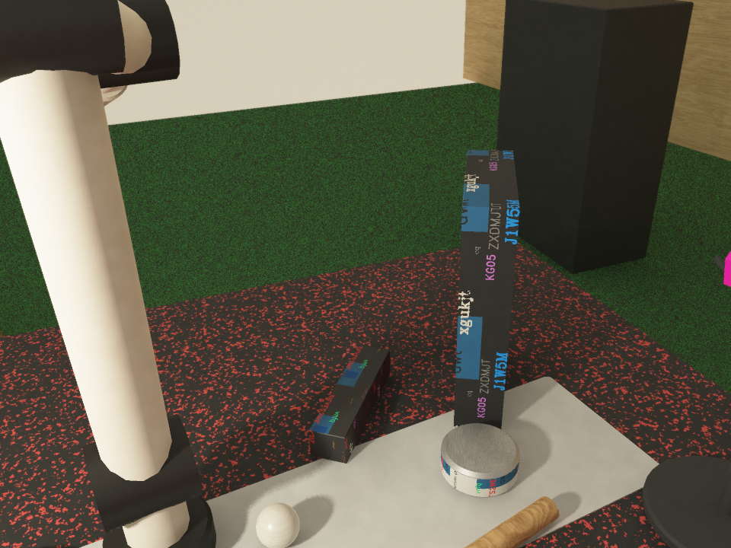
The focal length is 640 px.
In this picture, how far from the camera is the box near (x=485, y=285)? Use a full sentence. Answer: Measured from the camera, the box near (x=485, y=285) is 68.5 cm away.
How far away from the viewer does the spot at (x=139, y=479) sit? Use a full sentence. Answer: The distance between the lens and the spot at (x=139, y=479) is 54.8 cm.
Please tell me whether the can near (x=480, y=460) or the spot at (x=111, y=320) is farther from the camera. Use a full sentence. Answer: Between the can near (x=480, y=460) and the spot at (x=111, y=320), the greater distance from the camera belongs to the can near (x=480, y=460).
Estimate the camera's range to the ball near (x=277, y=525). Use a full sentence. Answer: From the lens, the ball near (x=277, y=525) is about 61.4 cm away.
